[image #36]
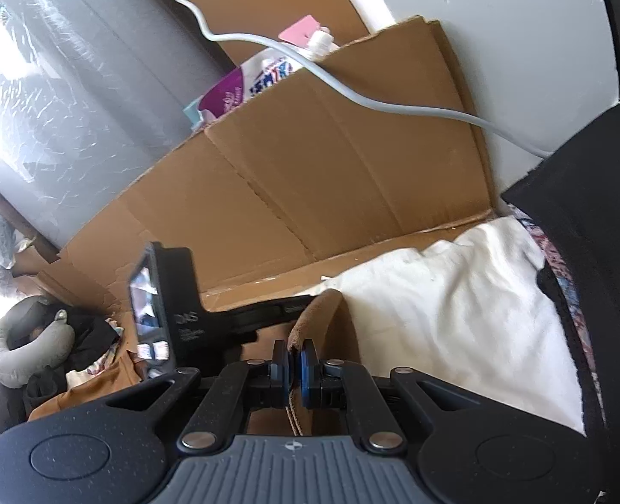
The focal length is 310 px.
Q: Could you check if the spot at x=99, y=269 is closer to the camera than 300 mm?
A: no
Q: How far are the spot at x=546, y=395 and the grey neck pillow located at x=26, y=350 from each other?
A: 854 mm
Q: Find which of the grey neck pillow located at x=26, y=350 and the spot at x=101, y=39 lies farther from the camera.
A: the grey neck pillow located at x=26, y=350
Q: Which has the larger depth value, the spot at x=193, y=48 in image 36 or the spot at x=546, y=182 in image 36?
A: the spot at x=193, y=48 in image 36
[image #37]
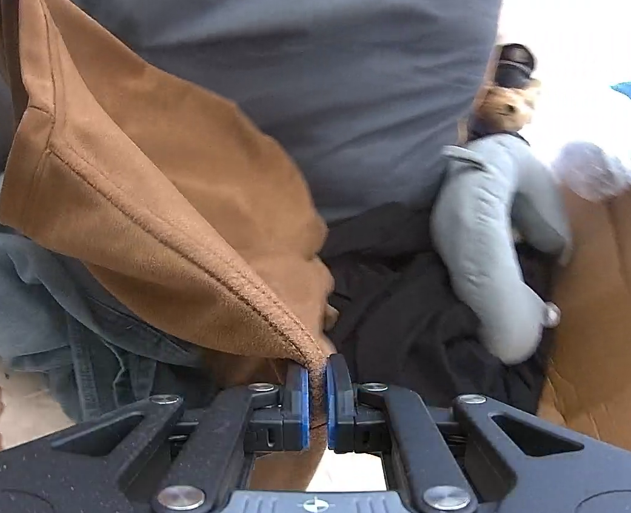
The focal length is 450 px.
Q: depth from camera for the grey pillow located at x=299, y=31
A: 450 mm
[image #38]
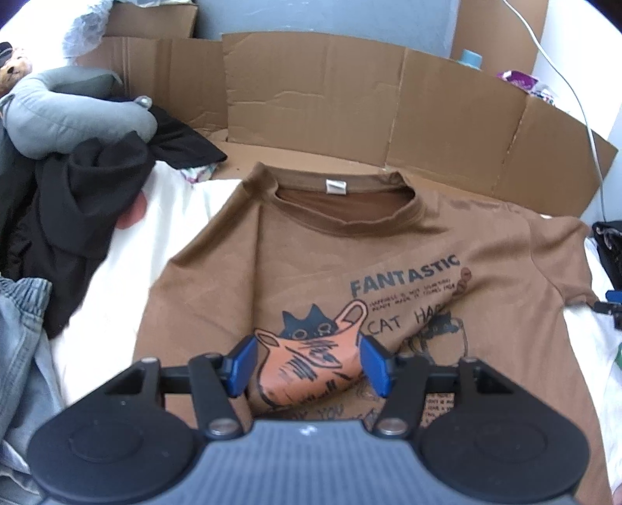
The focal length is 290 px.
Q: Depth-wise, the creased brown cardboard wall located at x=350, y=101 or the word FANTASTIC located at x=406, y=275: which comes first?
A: the word FANTASTIC
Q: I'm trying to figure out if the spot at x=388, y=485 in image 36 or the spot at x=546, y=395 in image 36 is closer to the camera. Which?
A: the spot at x=388, y=485 in image 36
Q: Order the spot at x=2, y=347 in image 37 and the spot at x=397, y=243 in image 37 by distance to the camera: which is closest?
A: the spot at x=2, y=347 in image 37
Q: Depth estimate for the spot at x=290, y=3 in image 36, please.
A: 438 mm
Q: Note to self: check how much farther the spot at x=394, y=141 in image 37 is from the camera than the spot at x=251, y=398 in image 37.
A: 434 mm
